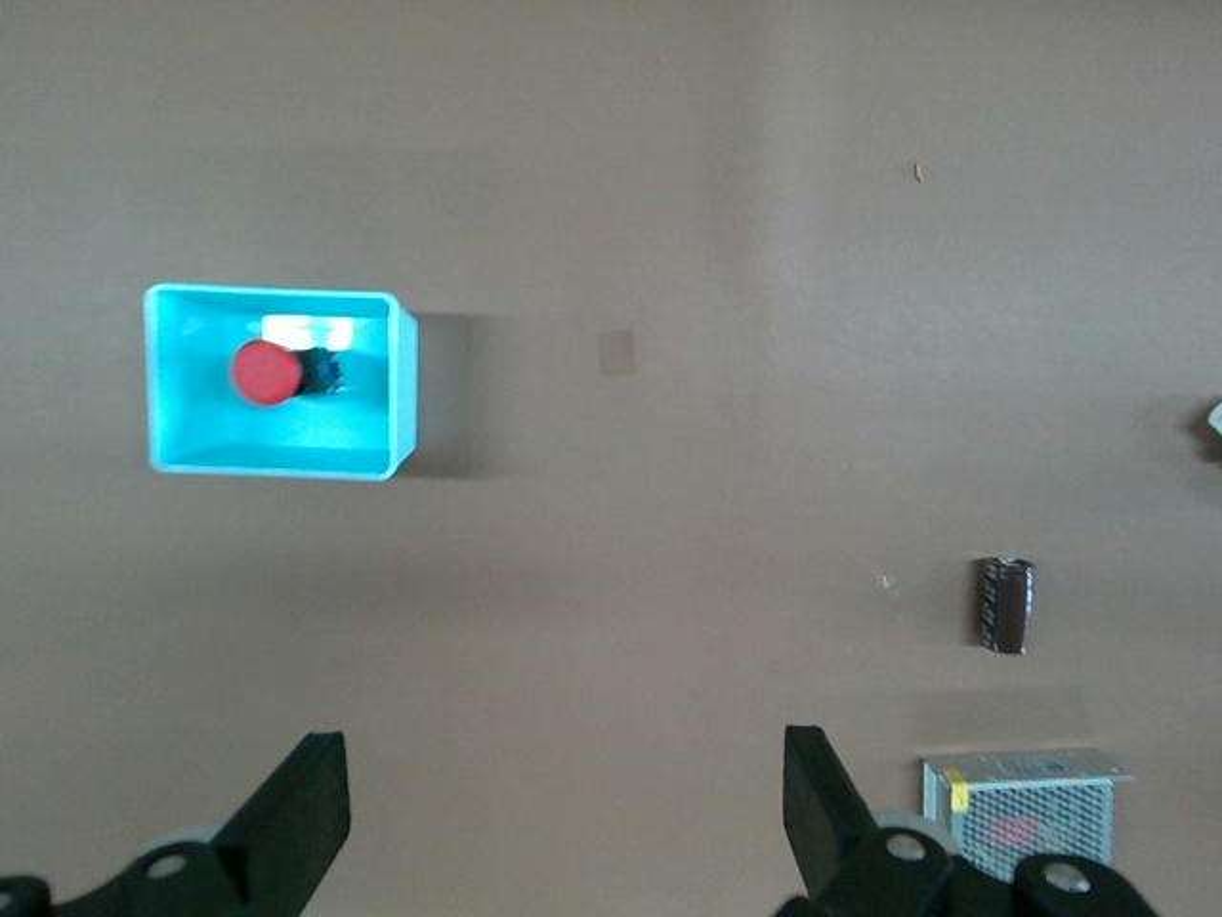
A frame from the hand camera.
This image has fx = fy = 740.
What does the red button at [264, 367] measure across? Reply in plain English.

A grasp on the red button at [264, 367] requires a jaw opening of about 3.9 cm.

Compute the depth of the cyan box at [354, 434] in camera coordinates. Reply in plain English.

The depth at the cyan box at [354, 434] is 50.6 cm.

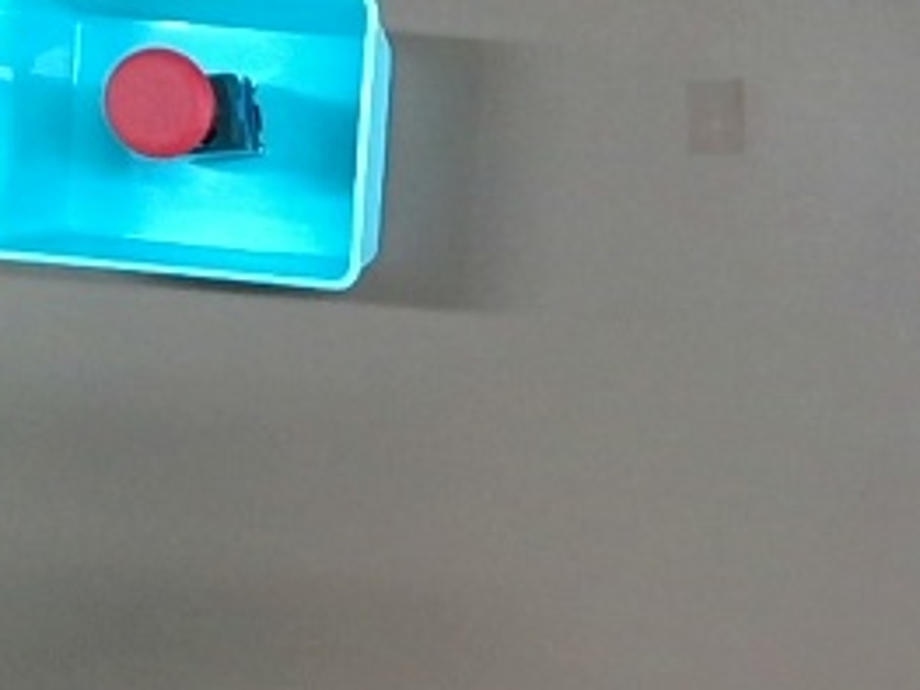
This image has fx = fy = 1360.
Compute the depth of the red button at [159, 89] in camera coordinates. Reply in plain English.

The depth at the red button at [159, 89] is 47.2 cm.

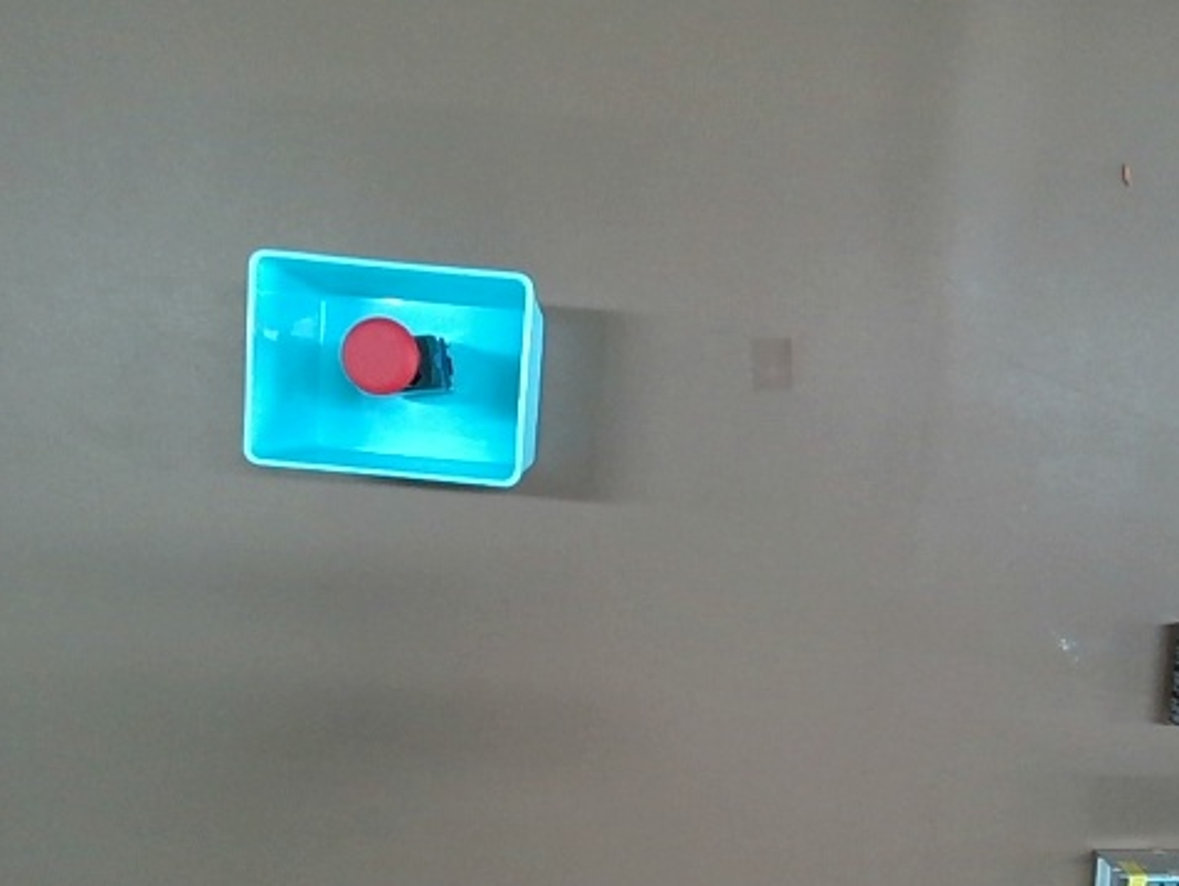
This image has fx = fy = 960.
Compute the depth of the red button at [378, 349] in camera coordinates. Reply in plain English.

The depth at the red button at [378, 349] is 47.5 cm.

